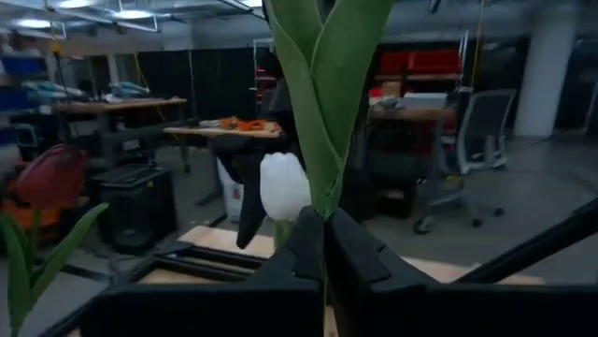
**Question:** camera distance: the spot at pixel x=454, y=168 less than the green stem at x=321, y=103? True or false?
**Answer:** false

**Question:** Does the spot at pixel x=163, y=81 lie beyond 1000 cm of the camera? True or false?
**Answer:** false

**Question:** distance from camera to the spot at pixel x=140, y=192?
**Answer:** 211.5 cm

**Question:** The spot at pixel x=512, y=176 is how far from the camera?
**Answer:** 368.2 cm

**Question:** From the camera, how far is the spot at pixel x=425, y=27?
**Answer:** 429.3 cm

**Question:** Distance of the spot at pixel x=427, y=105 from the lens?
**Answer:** 222.7 cm

